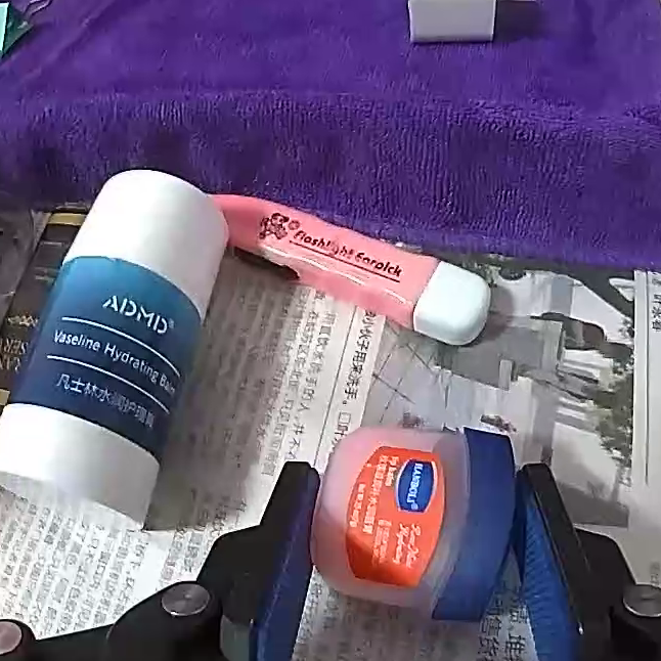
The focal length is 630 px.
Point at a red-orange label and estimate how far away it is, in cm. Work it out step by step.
Location: (395, 503)
Edge pixels: (347, 510), (441, 522)
Size in the image = √((441 − 347)² + (522 − 510)²) = 95 px
Actual size ≈ 1.7 cm
Depth = focal length × actual size ÷ size in the image = 630 × 1.7 ÷ 95 = 11.3 cm
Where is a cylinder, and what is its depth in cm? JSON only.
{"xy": [83, 426], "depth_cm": 10.2}
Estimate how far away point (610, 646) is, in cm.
7.0
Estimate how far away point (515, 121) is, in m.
0.132
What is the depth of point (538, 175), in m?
0.139
